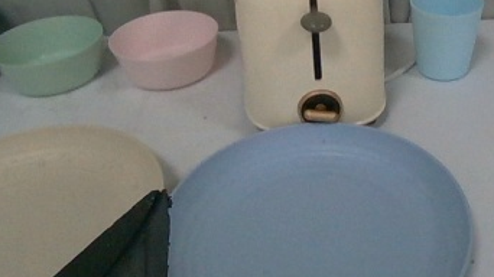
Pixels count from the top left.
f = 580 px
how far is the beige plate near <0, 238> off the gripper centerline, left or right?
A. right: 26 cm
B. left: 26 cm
B.
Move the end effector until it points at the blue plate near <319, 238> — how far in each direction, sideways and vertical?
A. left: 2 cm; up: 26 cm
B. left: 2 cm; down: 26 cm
B.
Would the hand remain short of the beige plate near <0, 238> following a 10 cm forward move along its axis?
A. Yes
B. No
A.
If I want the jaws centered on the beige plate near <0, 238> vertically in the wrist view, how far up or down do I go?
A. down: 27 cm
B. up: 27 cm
A.
